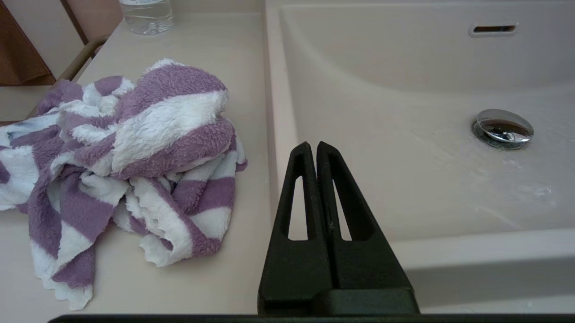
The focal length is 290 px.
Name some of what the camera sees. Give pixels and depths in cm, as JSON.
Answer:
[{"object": "towel", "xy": [130, 157], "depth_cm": 17.8}]

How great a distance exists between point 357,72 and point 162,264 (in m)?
0.361

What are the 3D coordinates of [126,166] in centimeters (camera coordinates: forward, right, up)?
(18.1, -10.0, 0.0)

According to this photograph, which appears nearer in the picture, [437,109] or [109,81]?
[109,81]

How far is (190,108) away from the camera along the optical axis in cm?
18.9

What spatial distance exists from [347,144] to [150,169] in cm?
23.0

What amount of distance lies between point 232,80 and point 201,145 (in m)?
0.186

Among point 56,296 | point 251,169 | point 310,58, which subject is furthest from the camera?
point 310,58

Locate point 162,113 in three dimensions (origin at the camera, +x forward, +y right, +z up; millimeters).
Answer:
(179, -77, 32)

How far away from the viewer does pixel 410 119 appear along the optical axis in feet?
1.325

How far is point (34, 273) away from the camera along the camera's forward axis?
7.26 inches

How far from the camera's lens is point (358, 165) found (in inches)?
13.13

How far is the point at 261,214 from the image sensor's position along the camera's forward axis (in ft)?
0.726

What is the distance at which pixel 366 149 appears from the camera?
35.4 cm

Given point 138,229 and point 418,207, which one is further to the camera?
point 418,207

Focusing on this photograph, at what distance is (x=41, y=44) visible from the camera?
502 mm

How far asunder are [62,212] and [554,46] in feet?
2.022

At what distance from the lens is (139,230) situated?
7.82 inches
